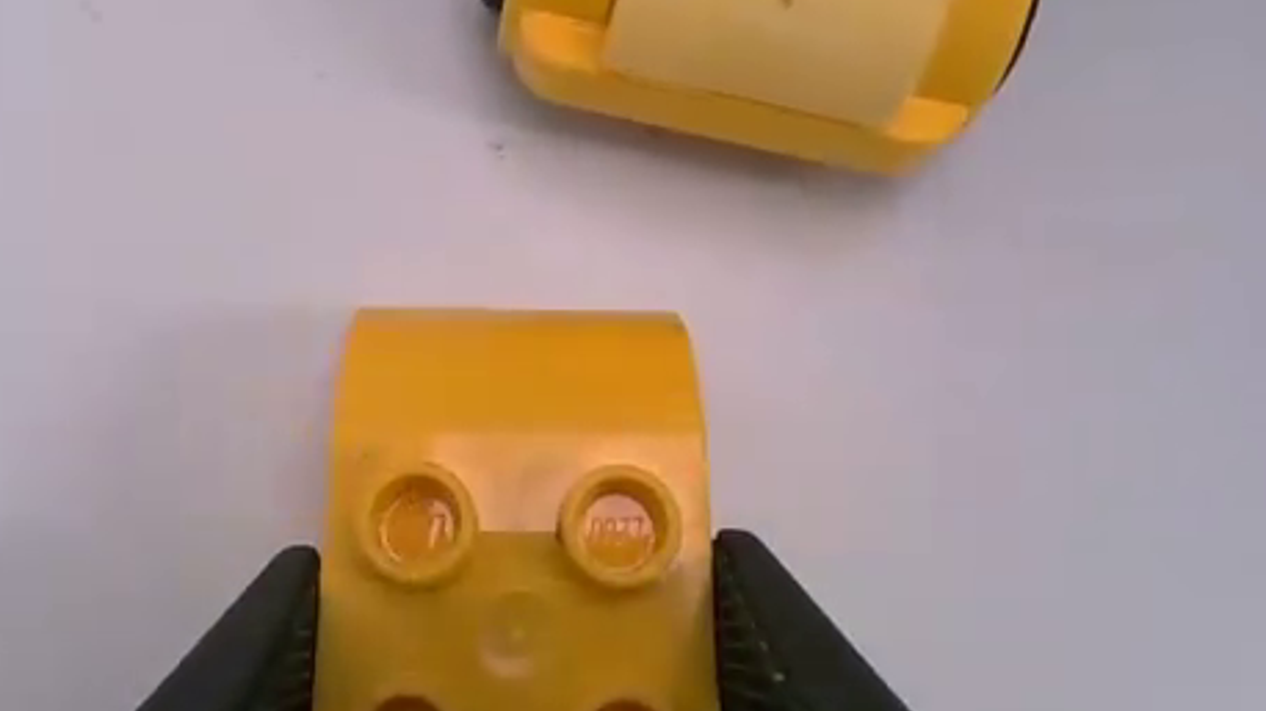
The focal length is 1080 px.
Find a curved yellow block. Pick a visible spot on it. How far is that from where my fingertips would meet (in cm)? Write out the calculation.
Where the fingertips would meet: at (518, 601), depth ≈ 9.5 cm
Curved yellow block: at (515, 645), depth ≈ 8.3 cm
Ahead = object depth - fingertip depth = 8.3 - 9.5 = -1.2 cm
Right of the fingertips ≈ 0.0 cm
Down from the fingertips ≈ -0.1 cm
Straight-line distance = √(ahead² + right² + down²) = √((-1.2)² + 0.0² + (-0.1)²) = 1.2 cm
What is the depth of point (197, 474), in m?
0.115
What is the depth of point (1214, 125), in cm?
14.4
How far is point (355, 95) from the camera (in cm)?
13.4
